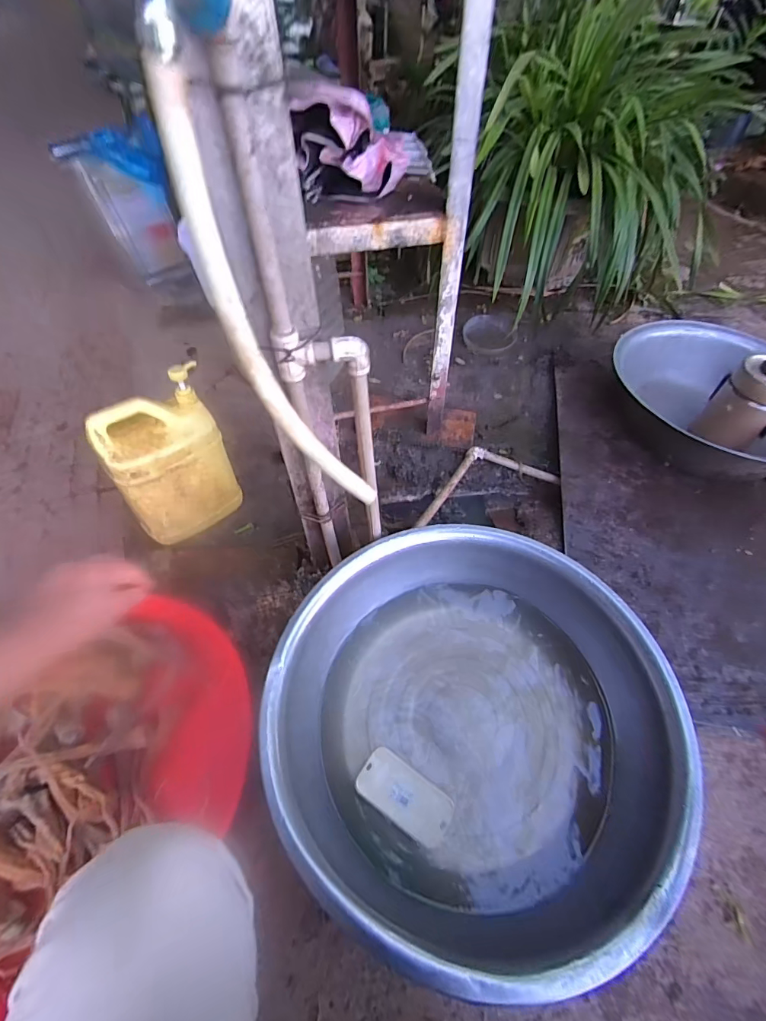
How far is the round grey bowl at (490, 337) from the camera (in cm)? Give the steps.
Edge pixels: (461, 335), (518, 335)
Real size ≈ 18.5 cm
Apparent size = 518 − 461 = 57 px
Focal length ≈ 430 px
Distance from the camera = focal length × real size / apparent size = 430 × 18.5 / 57 = 139.6 cm
